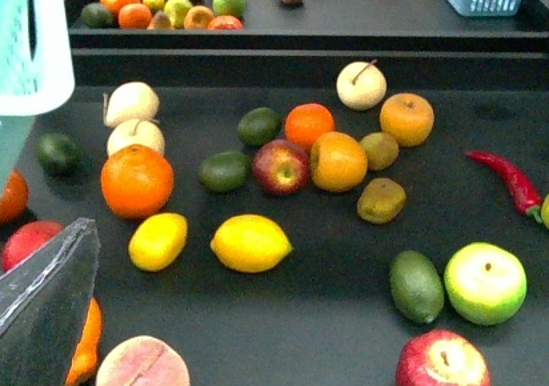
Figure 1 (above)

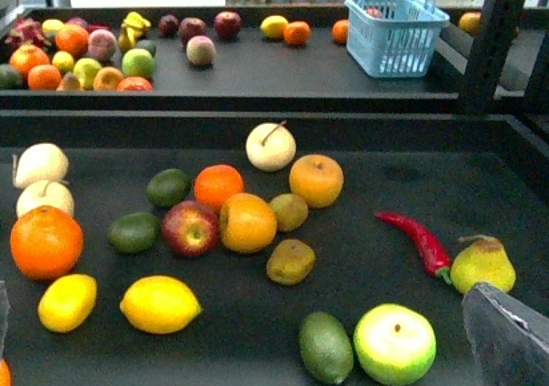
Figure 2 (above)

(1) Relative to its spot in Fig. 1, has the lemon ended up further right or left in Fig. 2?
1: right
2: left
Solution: 2: left
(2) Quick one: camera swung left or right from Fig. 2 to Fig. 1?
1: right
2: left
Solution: 2: left
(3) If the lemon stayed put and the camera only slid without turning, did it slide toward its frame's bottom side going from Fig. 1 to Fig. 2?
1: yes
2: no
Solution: 2: no
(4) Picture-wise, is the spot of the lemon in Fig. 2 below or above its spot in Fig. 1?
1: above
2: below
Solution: 2: below
